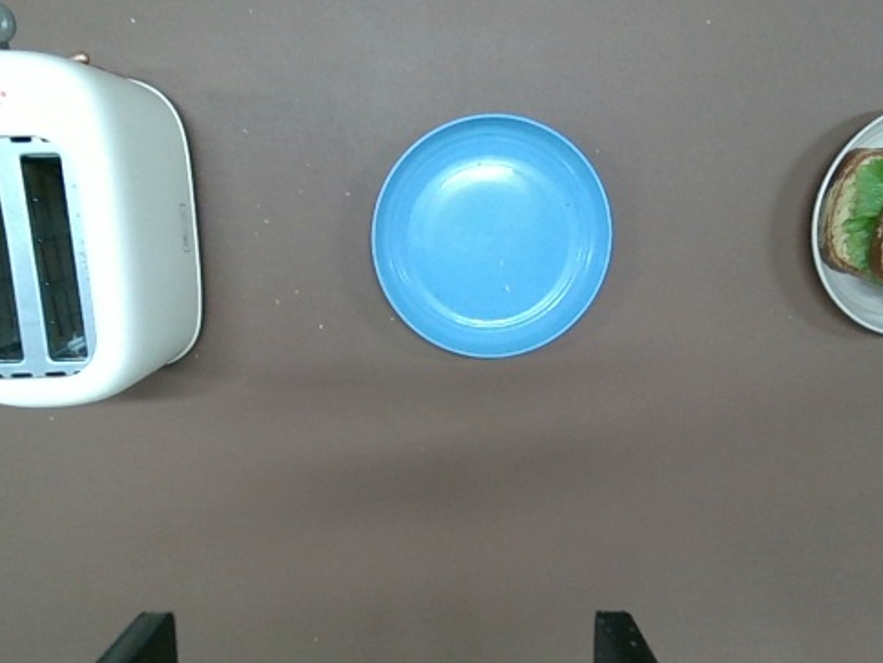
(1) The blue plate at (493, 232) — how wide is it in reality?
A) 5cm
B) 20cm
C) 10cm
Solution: B
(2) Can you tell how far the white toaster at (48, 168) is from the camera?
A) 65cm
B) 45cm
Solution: B
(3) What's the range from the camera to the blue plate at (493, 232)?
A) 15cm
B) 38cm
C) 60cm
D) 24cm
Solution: C
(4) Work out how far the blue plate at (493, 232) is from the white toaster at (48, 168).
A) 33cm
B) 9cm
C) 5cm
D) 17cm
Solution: A
